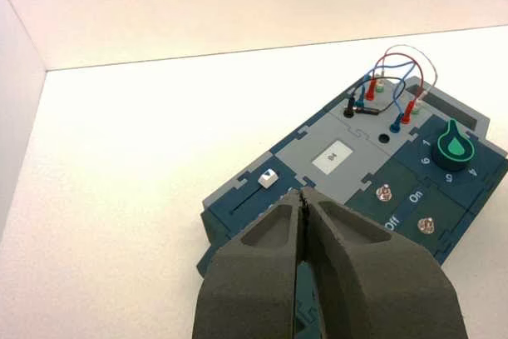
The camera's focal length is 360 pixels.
| estimated width of the knob at (x=452, y=148) | 42 millimeters |
| the knob at (x=452, y=148) camera distance | 412 millimeters |
